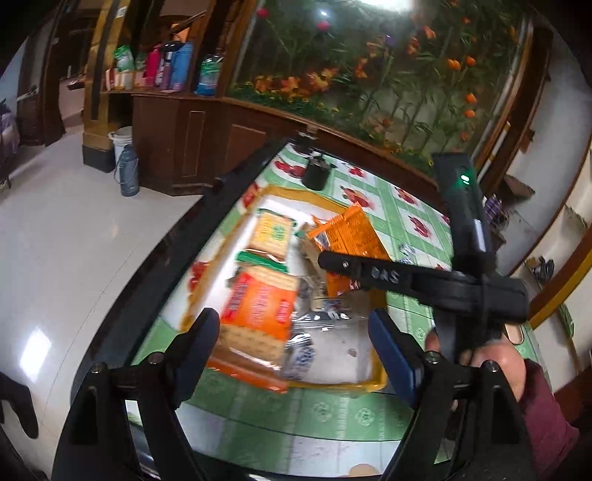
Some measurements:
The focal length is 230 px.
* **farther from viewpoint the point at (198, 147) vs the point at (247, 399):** the point at (198, 147)
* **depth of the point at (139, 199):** 132.7 cm
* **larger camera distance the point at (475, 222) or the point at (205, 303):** the point at (205, 303)
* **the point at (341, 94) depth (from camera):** 112.1 cm
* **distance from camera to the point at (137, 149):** 123.2 cm
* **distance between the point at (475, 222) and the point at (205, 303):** 23.3 cm
